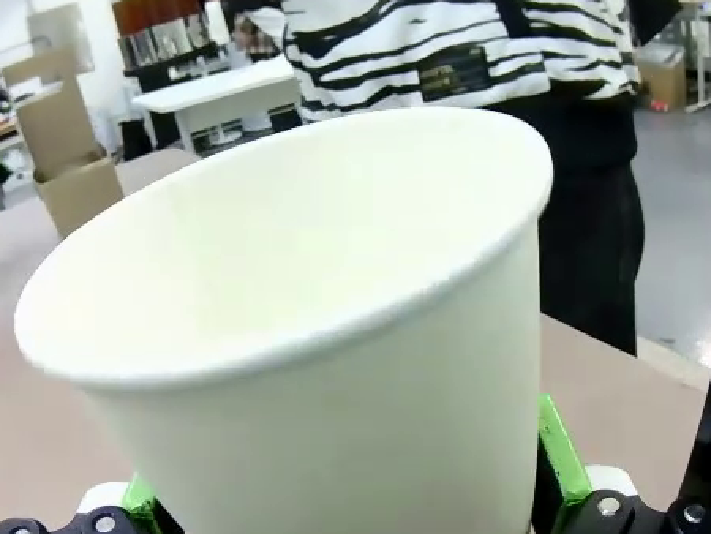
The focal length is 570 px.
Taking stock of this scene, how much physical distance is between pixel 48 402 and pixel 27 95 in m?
0.396

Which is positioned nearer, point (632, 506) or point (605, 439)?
point (632, 506)

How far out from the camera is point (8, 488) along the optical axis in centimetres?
26.7

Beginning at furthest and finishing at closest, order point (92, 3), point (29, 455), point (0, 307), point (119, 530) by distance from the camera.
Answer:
1. point (92, 3)
2. point (0, 307)
3. point (29, 455)
4. point (119, 530)

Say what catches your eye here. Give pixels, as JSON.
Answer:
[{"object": "cup", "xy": [323, 334]}]

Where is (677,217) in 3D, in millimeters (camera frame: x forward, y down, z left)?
(2346, -225, -1470)

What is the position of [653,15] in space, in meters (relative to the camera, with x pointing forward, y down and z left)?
(3.524, -1.816, -2.186)

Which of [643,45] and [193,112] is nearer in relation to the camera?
[193,112]

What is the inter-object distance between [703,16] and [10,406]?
4.842m

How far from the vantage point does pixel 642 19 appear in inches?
141.35

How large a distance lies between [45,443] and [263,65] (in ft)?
6.250

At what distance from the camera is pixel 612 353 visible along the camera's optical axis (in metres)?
0.290

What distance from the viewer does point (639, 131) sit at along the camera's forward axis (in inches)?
138.29

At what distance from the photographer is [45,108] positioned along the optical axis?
573 mm

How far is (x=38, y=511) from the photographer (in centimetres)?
25.0

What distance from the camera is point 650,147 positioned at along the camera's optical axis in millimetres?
3209

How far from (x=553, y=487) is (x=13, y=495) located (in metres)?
0.288

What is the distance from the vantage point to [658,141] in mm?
3310
